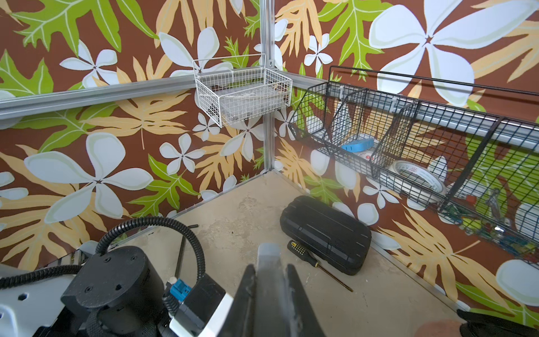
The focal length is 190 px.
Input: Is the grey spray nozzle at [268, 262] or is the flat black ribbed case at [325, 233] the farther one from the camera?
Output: flat black ribbed case
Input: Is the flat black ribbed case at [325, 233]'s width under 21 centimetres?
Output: yes
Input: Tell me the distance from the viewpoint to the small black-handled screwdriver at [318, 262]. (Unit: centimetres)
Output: 53.0
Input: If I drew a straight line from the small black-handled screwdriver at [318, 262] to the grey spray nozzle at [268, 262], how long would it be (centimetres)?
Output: 50.5
